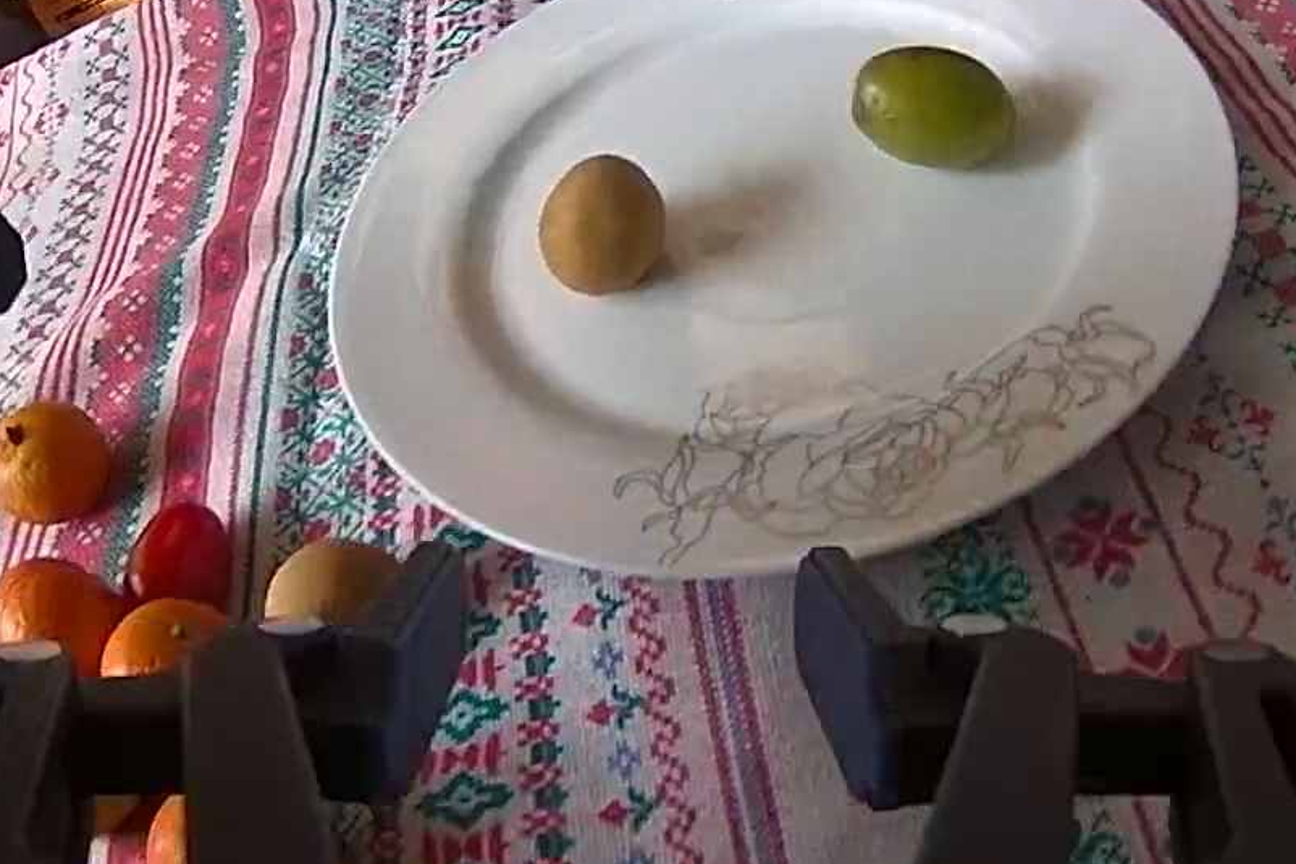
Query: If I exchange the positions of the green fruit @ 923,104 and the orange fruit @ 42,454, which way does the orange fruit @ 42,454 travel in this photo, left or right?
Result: right
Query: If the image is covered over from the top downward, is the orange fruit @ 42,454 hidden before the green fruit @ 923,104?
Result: no
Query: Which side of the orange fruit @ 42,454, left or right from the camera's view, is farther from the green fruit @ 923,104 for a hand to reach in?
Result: left
